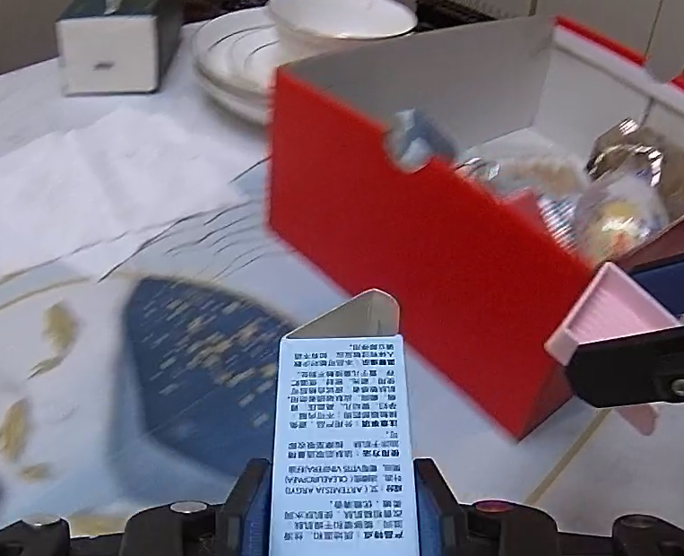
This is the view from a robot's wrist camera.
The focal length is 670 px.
How far off is the pale blue carton @ <342, 462> from whoever took this picture? Answer in a sentence. In this image, the depth of the pale blue carton @ <342, 462> is roughly 0.139 m.
Depth check: is point <230, 85> in front of point <627, 264> from the camera's point of view? True or false? False.
In this image, which is closer: point <20, 447> or point <243, 269>? Answer in a sentence. Checking point <20, 447> against point <243, 269>, the one with less depth is point <20, 447>.
distance camera point <288, 319>
Answer in a sentence. Point <288, 319> lies at roughly 0.359 m from the camera.
Give me the range from the camera to point <101, 8>. Answer in a sentence. The camera is separated from point <101, 8> by 0.508 m.
Tell me the distance between the camera and point <61, 33>. Answer in a sentence. The depth of point <61, 33> is 0.501 m.
How far apart are the pale blue carton @ <342, 462> and point <627, 264> in real space, point to point? Answer in a sentence. The Euclidean distance from the pale blue carton @ <342, 462> to point <627, 264> measures 0.165 m.
Work out how far point <243, 269> is from point <230, 85>. Answer in a sentence. The segment joining point <243, 269> and point <230, 85> has a length of 0.159 m.
